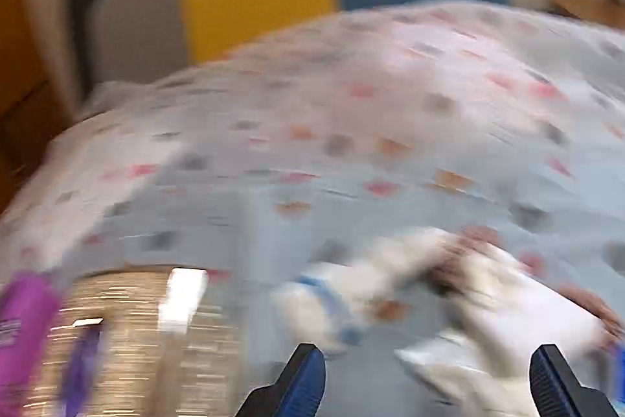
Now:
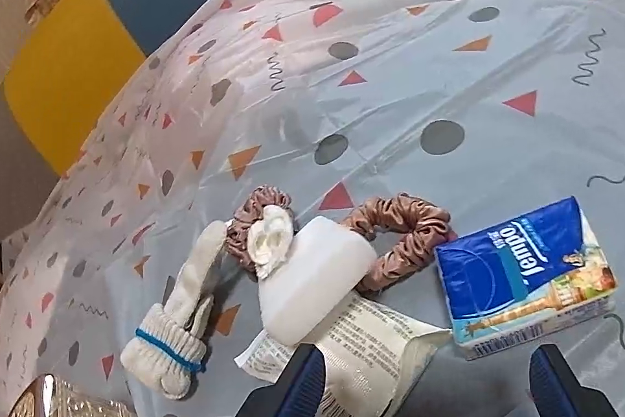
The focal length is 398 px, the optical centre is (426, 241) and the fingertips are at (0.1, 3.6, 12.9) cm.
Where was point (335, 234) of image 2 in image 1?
[567, 305]
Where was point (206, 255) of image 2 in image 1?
[414, 253]
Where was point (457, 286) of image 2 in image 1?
out of view
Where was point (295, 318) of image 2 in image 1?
[519, 357]
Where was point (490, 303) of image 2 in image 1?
out of view
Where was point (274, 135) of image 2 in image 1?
[485, 176]
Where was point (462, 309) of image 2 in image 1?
out of view
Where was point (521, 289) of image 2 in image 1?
out of view
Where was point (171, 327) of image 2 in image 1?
[347, 295]
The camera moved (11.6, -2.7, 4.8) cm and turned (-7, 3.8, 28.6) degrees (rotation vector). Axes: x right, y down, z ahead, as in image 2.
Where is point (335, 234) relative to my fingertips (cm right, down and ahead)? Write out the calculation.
Same point in image 1: (567, 305)
Lens distortion: small
Corrected for the turn = (567, 305) rotated by (7, -3.8, -28.6) degrees = (540, 190)
Parallax in x = 540 − 335 = 205 px
Pixels from centre = 540 − 426 = 114 px
Depth = (focal length × move right − pixels from centre × move ahead) ÷ parallax = (398 × 11.6 − 114 × 4.8) ÷ 205 = (4616.8 − 547.2) ÷ 205 = 4069.6 ÷ 205 = 19.9 cm
Right of the camera = (x − centre x) × depth ÷ focal length = (335 − 426) × 19.9 ÷ 398 = -4.5 cm
Down from the camera = (y − centre y) × depth ÷ focal length = (234 − 241) × 19.9 ÷ 398 = -0.3 cm
From the fingertips = (right, down, depth) − fingertips = (-4.5, -0.3, 19.9) − (0.1, 3.6, 12.9) = (-4.6, -3.9, 7.0) cm
Between the fingers? no
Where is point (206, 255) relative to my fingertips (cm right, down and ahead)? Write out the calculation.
Same point in image 1: (414, 253)
Lens distortion: too large to triangulate
Estimated depth ≈ 23.0 cm
Right of the camera ≈ -14.3 cm
Down from the camera ≈ 0.9 cm
From the fingertips = (right, down, depth) − fingertips = (-14.3, 0.9, 23.0) − (0.1, 3.6, 12.9) = (-14.4, -2.7, 10.1) cm
Between the fingers? no
